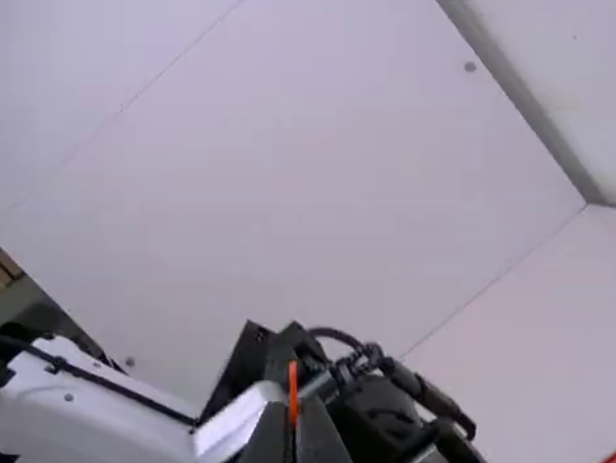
* **pixel (62, 240) range from camera (inches):** 32.0
* **pixel (84, 50) camera range (inches):** 30.3
* **distance camera to pixel (363, 66) (inches):** 31.5
* **3D distance between pixel (520, 73) and pixel (179, 65) (inches):** 20.8
* **pixel (62, 240) → pixel (84, 50) length (inches):** 11.6
* **pixel (223, 146) camera range (inches):** 31.7
